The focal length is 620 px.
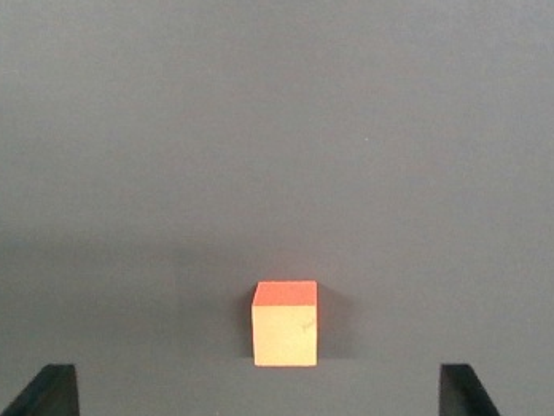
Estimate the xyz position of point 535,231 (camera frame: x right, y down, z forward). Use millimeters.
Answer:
(260, 24, 615)

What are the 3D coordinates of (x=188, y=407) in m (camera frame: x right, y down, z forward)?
(-0.097, 0.218, 0.693)

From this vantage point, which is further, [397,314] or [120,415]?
[120,415]

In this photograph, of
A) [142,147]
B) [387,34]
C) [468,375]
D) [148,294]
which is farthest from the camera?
[148,294]

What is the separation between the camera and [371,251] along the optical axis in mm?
633

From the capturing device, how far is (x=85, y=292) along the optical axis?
2.188 ft

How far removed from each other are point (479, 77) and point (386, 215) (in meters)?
0.163

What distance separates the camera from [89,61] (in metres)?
0.604

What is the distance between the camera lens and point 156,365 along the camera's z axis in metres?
0.683

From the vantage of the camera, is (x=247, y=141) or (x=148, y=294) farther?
(x=148, y=294)

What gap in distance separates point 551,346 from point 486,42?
322 millimetres

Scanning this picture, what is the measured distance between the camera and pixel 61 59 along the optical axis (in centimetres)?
60.6

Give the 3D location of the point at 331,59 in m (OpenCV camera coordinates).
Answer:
(0.053, -0.143, 0.587)

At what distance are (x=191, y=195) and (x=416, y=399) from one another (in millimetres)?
324

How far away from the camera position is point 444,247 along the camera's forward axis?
0.626 m

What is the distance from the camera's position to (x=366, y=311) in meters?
0.650

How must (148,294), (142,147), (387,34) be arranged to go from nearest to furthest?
(387,34) → (142,147) → (148,294)

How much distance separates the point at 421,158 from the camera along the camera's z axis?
605 millimetres

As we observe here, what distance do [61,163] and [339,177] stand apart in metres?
0.285

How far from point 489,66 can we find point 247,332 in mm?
366

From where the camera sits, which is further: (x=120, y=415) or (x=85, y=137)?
(x=120, y=415)

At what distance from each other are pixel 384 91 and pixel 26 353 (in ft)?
1.565

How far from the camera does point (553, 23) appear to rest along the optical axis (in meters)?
0.563
